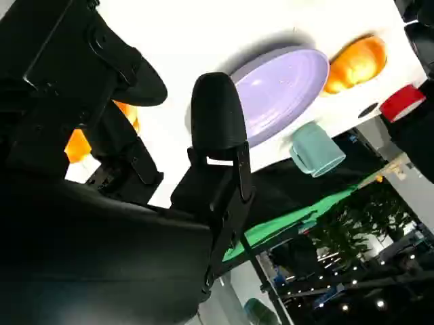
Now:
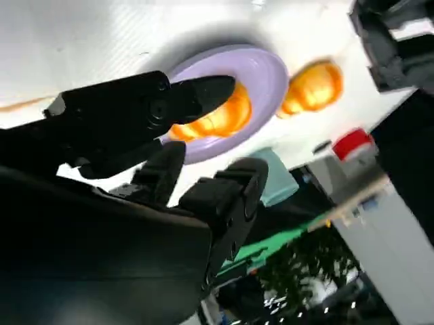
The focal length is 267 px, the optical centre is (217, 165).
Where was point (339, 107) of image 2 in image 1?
[384, 71]
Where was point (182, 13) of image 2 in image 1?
[230, 36]
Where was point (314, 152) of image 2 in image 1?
[360, 117]
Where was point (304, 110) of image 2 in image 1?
[346, 88]
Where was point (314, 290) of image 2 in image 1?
[369, 244]
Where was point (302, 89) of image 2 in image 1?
[343, 69]
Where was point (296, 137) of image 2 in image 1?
[340, 107]
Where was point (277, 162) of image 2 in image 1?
[321, 135]
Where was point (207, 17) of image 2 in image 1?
[251, 32]
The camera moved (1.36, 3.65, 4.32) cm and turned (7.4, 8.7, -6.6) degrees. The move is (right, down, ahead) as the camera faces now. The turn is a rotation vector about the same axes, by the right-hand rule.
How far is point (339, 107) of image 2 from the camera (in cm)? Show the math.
Match in image 1: (384, 71)
Lens distortion: small
Corrected for the turn = (384, 71) rotated by (-7.4, -8.7, 6.6) degrees = (335, 129)
Shift in y = 129 - 107 = 22 px
Pixels from centre = 129 - 165 = -36 px
Depth = (focal length · move down - pixels from centre · move ahead) / shift = (267 · 3.65 - (-36) · 4.32) / 22 = (974.55 - (-155.52)) / 22 = 1130.07 / 22 = 51.4 cm
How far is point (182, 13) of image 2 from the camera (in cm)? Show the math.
Match in image 1: (230, 36)
Lens distortion: small
Corrected for the turn = (230, 36) rotated by (-7.4, -8.7, 6.6) degrees = (202, 76)
Shift in y = 76 - 13 = 63 px
Pixels from centre = 76 - 165 = -89 px
Depth = (focal length · move down - pixels from centre · move ahead) / shift = (267 · 3.65 - (-89) · 4.32) / 63 = (974.55 - (-384.48)) / 63 = 1359.03 / 63 = 21.6 cm
